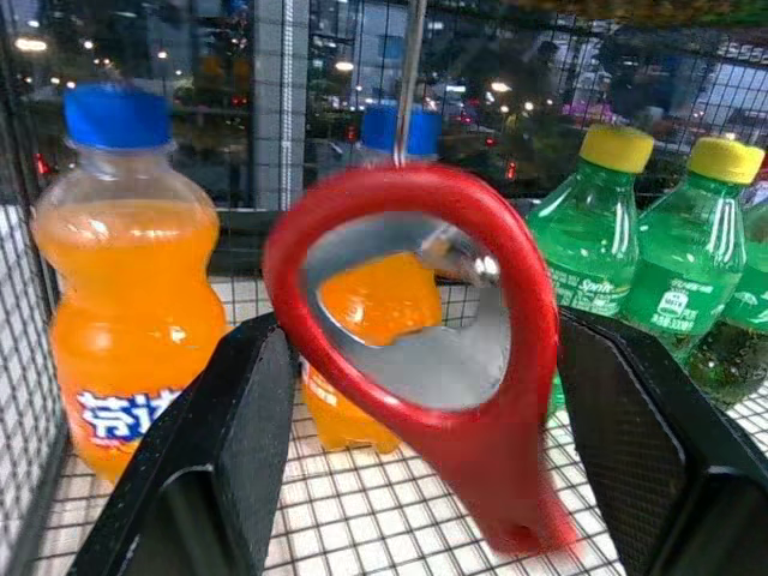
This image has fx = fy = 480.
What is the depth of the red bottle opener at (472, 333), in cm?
8.5
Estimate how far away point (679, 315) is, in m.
0.238
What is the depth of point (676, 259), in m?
0.231
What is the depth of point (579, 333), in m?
0.083
